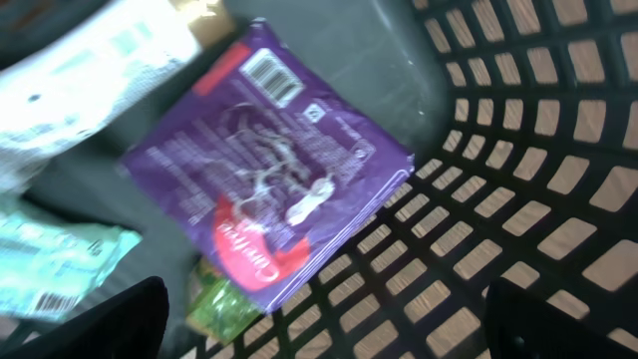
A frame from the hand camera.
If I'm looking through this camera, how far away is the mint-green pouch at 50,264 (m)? The depth is 0.207 meters.
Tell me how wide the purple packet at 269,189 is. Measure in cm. Best guess: 12.0 centimeters.
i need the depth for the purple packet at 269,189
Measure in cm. It's 17.4 centimeters away.
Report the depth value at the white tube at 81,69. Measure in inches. It's 6.7 inches away.
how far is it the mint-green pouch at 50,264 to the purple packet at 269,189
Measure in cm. About 15.9 centimeters apart.
